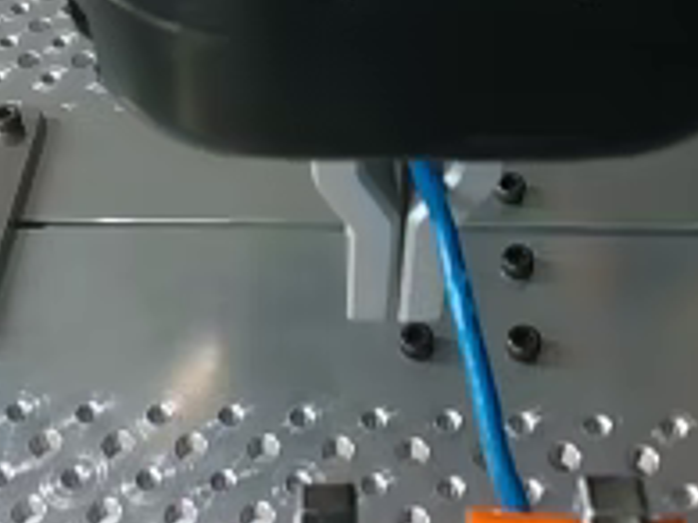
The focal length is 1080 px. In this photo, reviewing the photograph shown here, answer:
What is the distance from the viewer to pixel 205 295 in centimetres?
32.8

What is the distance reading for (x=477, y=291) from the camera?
1.070 ft

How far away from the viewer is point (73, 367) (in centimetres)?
31.2

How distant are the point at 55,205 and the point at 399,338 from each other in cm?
12.3

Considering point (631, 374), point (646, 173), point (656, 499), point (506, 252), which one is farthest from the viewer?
point (646, 173)

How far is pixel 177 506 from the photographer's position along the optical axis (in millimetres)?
285

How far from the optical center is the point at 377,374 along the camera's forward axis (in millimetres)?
308

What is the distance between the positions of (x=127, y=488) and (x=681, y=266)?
0.17 meters

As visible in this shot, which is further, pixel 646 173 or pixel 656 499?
pixel 646 173

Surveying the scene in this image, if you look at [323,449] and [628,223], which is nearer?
[323,449]

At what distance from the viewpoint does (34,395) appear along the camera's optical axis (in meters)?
0.31

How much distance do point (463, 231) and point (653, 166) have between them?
0.07 metres

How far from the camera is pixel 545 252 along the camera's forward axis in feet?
1.10

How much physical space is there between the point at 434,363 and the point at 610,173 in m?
0.10

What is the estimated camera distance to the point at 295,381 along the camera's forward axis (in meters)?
0.31

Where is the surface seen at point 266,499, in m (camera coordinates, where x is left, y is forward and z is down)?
(0.022, 0.285, 0.062)

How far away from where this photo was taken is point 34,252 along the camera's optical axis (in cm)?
34.0

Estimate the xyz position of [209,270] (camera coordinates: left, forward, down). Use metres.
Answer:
(0.043, 0.334, 0.003)

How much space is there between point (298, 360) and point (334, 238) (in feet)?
0.15

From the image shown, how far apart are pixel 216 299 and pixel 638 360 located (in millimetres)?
124

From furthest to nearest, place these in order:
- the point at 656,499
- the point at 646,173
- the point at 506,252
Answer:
1. the point at 646,173
2. the point at 506,252
3. the point at 656,499

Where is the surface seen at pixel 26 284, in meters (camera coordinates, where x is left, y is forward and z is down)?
(0.099, 0.332, 0.007)

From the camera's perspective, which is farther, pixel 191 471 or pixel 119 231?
pixel 119 231
